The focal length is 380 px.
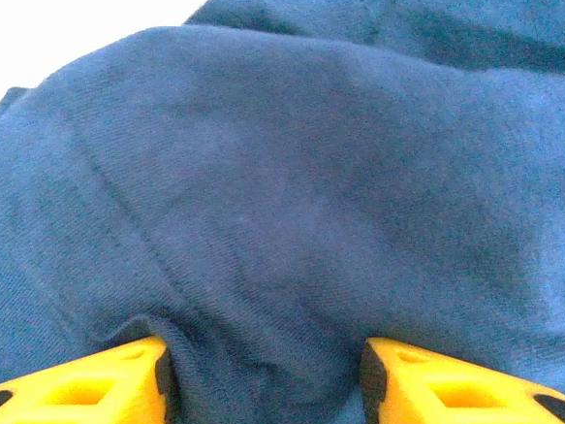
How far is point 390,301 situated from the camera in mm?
85

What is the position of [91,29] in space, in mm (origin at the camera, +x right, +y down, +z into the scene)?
(-47, -45, 92)

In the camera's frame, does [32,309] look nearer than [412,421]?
No

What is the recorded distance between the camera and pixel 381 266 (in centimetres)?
8.5

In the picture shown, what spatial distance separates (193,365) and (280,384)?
0.020 m

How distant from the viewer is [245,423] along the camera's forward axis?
82mm

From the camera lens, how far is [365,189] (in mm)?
87

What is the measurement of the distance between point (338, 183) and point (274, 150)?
0.016m

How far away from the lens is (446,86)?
9.2 cm

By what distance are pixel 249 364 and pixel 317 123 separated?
0.056 m

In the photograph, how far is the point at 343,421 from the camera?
0.288 ft

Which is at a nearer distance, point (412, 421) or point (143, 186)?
point (412, 421)

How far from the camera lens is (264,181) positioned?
8.6cm

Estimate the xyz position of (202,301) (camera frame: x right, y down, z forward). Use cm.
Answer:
(-1.7, 1.9, 8.2)

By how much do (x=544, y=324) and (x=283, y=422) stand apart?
6.2 cm

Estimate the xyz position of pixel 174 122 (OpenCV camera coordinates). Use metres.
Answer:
(-0.025, -0.021, 0.088)

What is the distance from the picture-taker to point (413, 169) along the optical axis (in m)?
0.088

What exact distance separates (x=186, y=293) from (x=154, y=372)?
0.017 m

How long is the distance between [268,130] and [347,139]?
18 mm

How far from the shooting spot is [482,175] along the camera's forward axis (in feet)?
0.289
